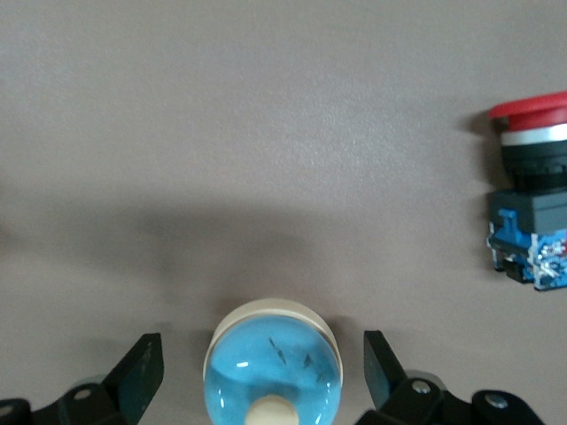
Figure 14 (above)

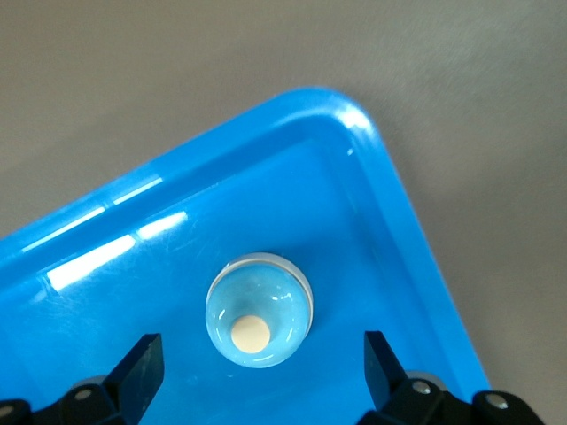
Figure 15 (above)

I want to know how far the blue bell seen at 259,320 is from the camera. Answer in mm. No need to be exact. I'd estimate 174 millimetres.
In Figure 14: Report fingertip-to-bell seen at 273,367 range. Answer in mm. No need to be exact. About 34 millimetres.
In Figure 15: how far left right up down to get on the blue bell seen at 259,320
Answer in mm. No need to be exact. Move the gripper 2 millimetres left and 5 millimetres up.
